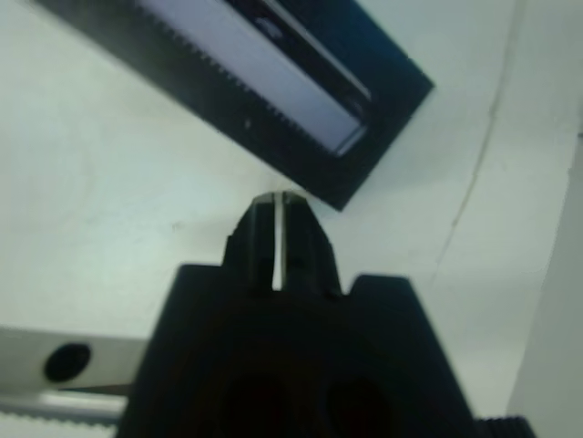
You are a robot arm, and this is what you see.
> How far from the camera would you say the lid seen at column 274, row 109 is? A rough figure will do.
10 centimeters
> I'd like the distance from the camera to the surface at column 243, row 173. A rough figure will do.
12 centimeters
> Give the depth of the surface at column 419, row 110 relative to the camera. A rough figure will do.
12 centimeters
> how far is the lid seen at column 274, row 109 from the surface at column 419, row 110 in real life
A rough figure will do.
7 centimeters
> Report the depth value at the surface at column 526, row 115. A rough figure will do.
13 centimeters
